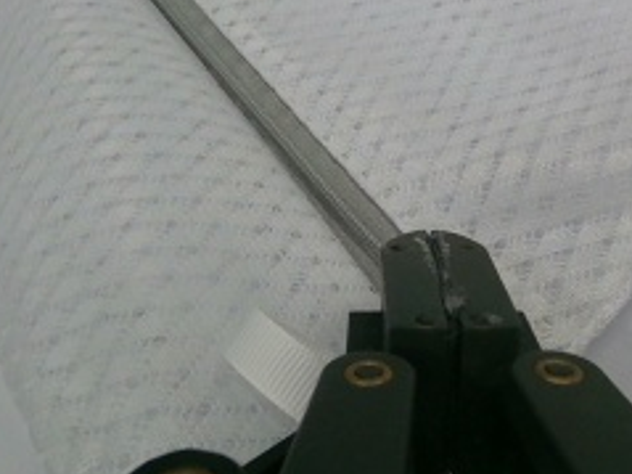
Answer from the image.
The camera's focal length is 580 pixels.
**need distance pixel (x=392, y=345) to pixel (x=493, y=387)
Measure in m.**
Just about 0.014 metres.

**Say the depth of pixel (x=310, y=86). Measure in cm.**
It's 14.2 centimetres away.

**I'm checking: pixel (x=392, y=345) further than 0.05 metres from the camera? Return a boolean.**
True

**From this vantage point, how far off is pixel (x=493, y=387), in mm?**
Depth: 73 millimetres.

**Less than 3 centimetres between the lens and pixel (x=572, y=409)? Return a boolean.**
False

